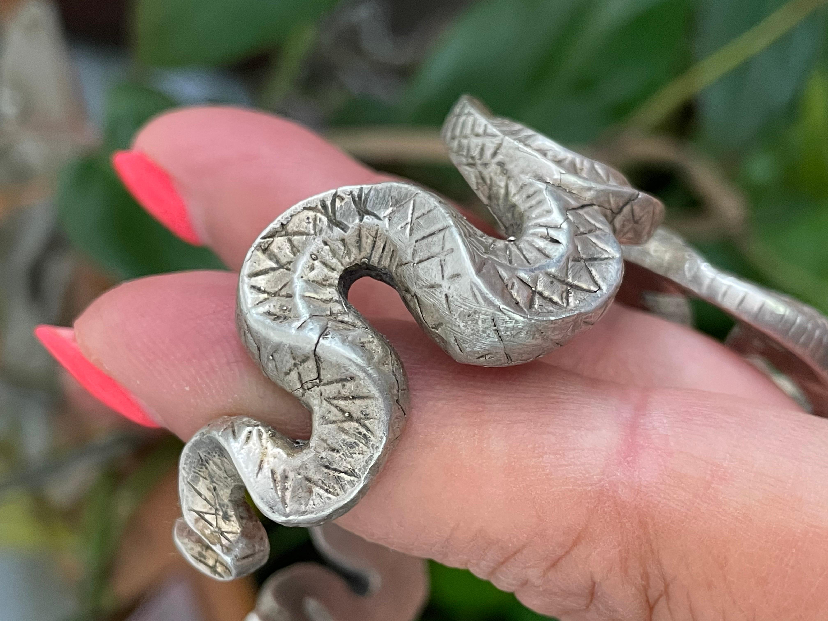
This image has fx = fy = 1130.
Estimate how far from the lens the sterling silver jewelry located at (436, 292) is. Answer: 9.0 centimeters
